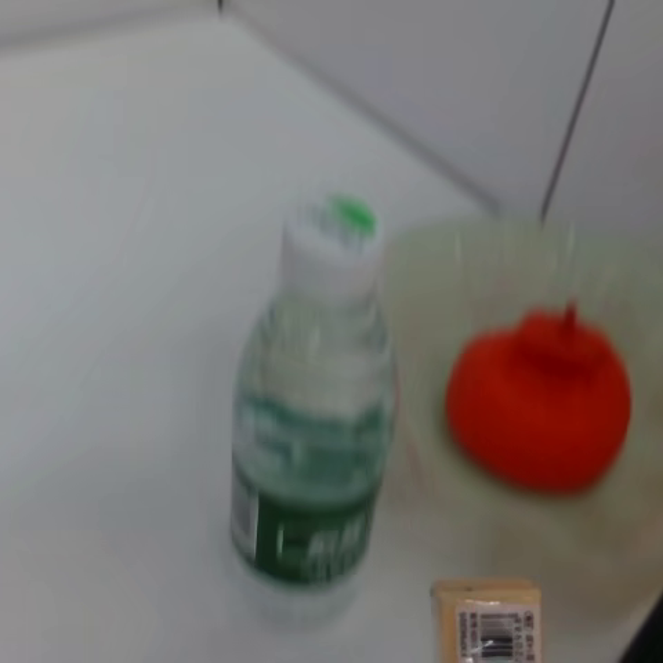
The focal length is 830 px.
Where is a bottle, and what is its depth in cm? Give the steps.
Position in the image: (314, 401)
Endpoints: (234, 404), (394, 412)
Size in the image = sqrt((394 - 234)^2 + (412 - 404)^2) = 160 px
Real size: about 5.6 cm
Depth = focal length * real size / size in the image = 830 * 5.6 / 160 = 29.1 cm
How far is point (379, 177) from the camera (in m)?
0.61
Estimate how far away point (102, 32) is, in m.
0.74
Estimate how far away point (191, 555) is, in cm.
37.1
